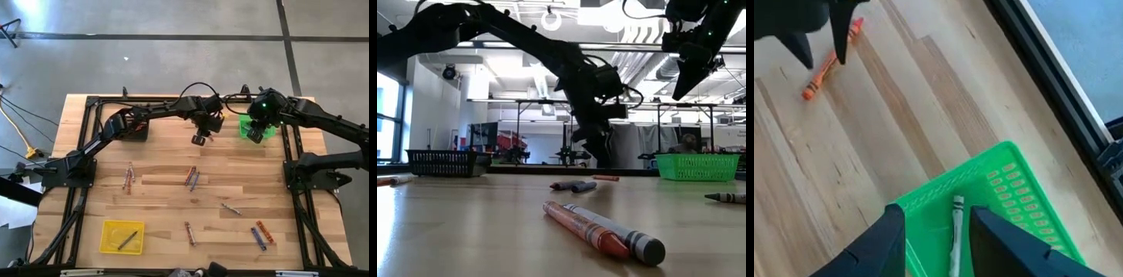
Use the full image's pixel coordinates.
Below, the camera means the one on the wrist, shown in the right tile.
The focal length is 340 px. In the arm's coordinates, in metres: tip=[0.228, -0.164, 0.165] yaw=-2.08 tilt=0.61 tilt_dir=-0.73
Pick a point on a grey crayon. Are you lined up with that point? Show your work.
Grey crayon: at (955, 247)
Going straight down, the gripper lands at: (891, 233)
Gap right in the picture ~ 0.054 m
Gap up in the picture ~ -0.011 m
Picture right, in the arm's axes = (cos(yaw), sin(yaw)) = (cos(-2.08), sin(-2.08)) = (-0.487, -0.873)
Picture up, in the arm's axes = (-sin(yaw), cos(yaw)) = (0.873, -0.487)
Move = gap right * picture right + gap up * picture up = 0.054 * (-0.487, -0.873) + (-0.011) * (0.873, -0.487) = (-0.036, -0.042) m
New position = tip + move = (0.228, -0.164) + (-0.036, -0.042) = (0.192, -0.206) m
Length of the move = sqrt((-0.036)**2 + (-0.042)**2) = 0.055 m
Lined up (within 0.02 m)? 0.055 >= 0.02, so no
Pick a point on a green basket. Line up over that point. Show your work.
Green basket: at (998, 196)
Going straight down, the gripper lands at: (891, 233)
Gap right in the picture ~ 0.093 m
Gap up in the picture ~ 0.032 m
Picture right, in the arm's axes = (cos(yaw), sin(yaw)) = (cos(-2.08), sin(-2.08)) = (-0.487, -0.873)
Picture up, in the arm's axes = (-sin(yaw), cos(yaw)) = (0.873, -0.487)
Move = gap right * picture right + gap up * picture up = 0.093 * (-0.487, -0.873) + 0.032 * (0.873, -0.487) = (-0.017, -0.097) m
New position = tip + move = (0.228, -0.164) + (-0.017, -0.097) = (0.211, -0.261) m
Length of the move = sqrt((-0.017)**2 + (-0.097)**2) = 0.098 m
Lined up already (within 0.02 m)? 0.098 >= 0.02, so no
